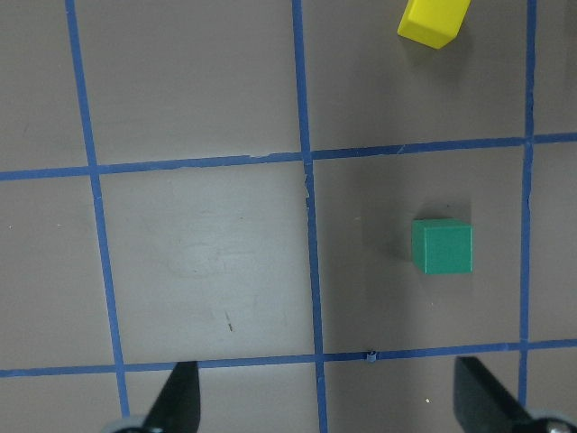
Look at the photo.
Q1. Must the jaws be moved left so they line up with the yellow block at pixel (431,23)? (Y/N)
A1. N

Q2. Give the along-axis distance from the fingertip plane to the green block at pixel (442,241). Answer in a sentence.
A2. Along the gripper's pointing direction, the green block at pixel (442,241) lies ahead of the fingertips by 26.7 cm.

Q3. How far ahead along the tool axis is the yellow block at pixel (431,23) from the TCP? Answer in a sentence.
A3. In the gripper's forward direction, the gap from the tips to the yellow block at pixel (431,23) measures 25.4 cm.

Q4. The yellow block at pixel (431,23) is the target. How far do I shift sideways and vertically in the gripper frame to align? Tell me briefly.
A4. It's 11.9 cm right and 21.5 cm up.

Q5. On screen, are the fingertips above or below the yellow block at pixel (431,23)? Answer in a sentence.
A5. In the photo, the fingertips are below the yellow block at pixel (431,23).

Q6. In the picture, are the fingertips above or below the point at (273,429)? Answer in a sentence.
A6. The fingertips appear above the point at (273,429) in the picture.

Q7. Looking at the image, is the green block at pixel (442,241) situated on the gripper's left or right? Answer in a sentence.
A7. From the hand's current position, the green block at pixel (442,241) is to the right.

